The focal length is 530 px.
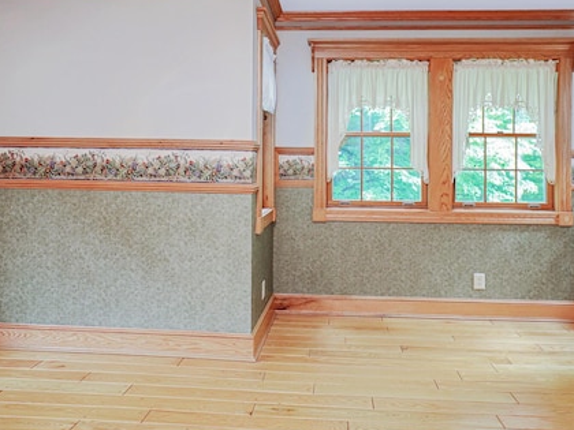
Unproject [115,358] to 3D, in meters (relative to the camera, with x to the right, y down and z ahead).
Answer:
(-1.07, 0.89, 3.41)

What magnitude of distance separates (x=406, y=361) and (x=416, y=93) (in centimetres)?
213

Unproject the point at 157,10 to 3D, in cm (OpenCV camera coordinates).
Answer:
(-81, -129, 333)

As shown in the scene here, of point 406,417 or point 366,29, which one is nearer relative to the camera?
point 406,417

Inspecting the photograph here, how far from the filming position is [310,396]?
2.86 meters

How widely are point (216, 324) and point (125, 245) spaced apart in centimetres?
78

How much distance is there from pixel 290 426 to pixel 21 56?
2789 millimetres

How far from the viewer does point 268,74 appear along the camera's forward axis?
3794 mm

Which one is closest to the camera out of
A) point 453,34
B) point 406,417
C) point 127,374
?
point 406,417

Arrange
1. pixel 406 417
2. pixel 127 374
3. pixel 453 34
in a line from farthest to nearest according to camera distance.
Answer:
1. pixel 453 34
2. pixel 127 374
3. pixel 406 417

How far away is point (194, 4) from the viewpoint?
3304 millimetres

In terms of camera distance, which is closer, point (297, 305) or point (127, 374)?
point (127, 374)

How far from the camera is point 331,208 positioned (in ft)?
14.7

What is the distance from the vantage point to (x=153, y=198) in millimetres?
3430

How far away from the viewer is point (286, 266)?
4.50m

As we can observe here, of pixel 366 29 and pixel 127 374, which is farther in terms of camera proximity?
pixel 366 29

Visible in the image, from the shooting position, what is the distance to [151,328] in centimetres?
348

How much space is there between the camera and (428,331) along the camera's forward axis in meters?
4.01

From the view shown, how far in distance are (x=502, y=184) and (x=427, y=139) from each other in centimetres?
75

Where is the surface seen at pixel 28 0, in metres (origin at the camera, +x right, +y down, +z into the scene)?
(-1.66, -1.38, 3.41)

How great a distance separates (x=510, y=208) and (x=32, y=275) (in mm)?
3639

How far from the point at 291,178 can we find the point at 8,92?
2146mm

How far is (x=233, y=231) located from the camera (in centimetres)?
340
